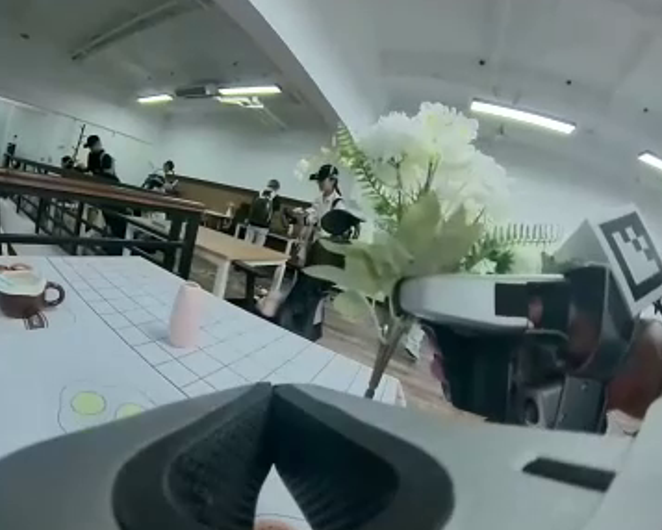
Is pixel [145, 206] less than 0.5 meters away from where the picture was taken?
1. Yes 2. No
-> 2
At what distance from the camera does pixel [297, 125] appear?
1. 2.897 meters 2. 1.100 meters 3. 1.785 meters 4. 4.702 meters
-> 4
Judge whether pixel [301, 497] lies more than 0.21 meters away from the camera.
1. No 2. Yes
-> 1
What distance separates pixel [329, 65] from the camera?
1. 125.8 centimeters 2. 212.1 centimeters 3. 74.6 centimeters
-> 2
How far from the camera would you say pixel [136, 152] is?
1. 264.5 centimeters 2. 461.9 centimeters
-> 2
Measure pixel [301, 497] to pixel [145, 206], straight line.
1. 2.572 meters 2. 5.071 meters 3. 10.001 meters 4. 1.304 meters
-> 4
